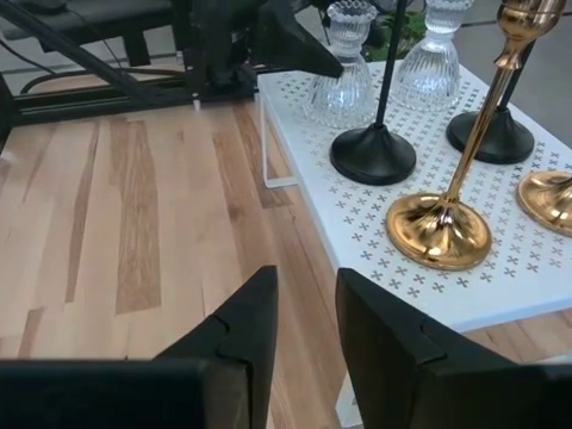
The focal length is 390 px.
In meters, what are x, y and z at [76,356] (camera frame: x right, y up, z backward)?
(-0.200, -0.136, -0.358)

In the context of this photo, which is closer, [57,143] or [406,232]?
[406,232]

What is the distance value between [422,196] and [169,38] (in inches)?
37.18

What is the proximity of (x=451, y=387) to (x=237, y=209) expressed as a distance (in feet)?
1.520

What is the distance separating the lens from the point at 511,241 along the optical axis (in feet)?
0.855

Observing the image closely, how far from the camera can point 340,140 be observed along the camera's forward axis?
1.049 feet

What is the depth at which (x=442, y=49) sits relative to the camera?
363 mm

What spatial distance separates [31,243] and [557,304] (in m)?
0.525

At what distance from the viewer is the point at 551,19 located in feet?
0.539

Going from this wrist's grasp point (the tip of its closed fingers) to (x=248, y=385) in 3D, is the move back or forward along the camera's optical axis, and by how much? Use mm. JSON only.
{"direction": "back", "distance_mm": 51}

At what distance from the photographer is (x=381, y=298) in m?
0.083

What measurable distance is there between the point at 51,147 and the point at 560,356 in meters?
0.718

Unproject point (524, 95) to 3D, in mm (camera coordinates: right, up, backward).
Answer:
(1640, 816, -2699)

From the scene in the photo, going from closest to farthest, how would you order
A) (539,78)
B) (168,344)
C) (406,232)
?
(406,232), (168,344), (539,78)

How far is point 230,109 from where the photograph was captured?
0.687m

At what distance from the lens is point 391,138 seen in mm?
304

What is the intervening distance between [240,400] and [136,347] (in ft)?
1.180

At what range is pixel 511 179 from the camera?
30.8 centimetres

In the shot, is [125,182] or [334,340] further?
[125,182]

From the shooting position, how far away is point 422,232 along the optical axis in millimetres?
249

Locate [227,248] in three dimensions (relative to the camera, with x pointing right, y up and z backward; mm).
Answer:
(-71, -40, -456)

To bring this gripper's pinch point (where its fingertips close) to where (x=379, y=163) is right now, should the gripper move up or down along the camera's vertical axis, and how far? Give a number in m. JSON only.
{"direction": "up", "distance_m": 0.058}

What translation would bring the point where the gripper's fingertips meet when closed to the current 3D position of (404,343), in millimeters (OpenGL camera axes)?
(13, -2, 46)

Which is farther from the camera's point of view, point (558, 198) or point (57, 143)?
point (57, 143)

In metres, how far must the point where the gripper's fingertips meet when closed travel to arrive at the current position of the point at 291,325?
0.291

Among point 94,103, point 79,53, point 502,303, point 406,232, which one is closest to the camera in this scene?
point 502,303

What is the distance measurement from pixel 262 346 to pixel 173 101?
2.251ft
